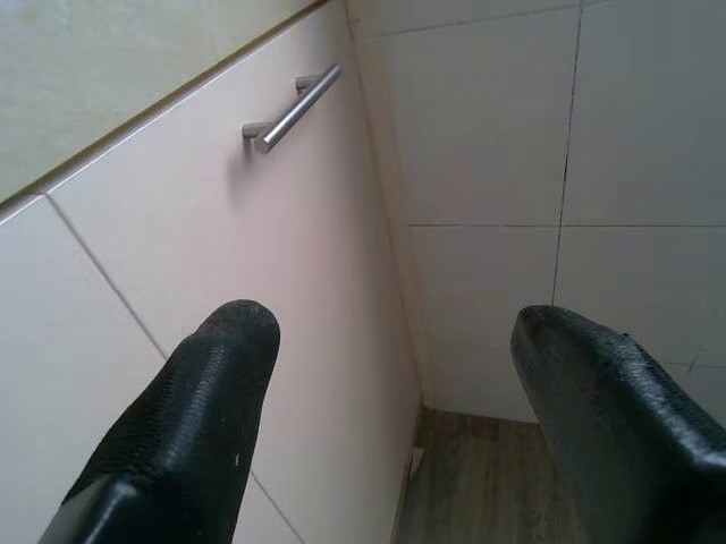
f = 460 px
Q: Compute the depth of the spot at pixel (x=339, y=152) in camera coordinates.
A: roughly 18.2 inches
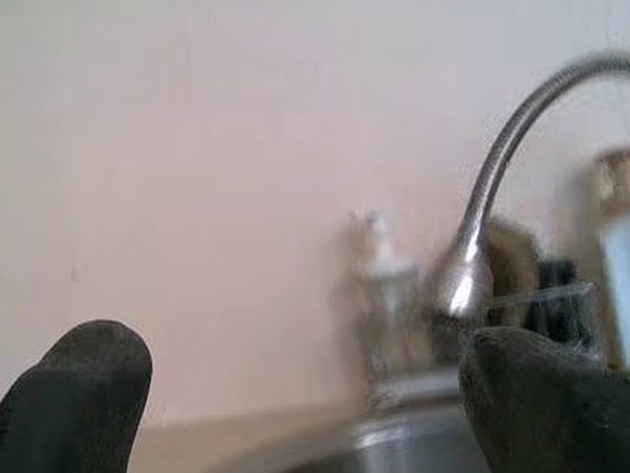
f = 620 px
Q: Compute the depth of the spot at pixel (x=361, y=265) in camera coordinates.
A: roughly 24.9 inches
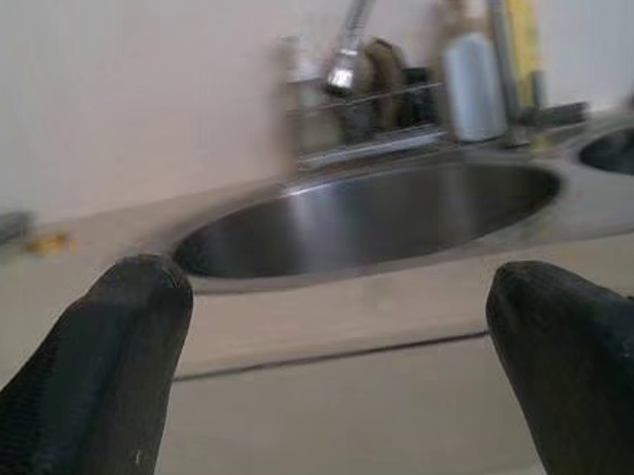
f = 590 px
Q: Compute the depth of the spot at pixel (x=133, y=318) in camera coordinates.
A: roughly 3.0 inches
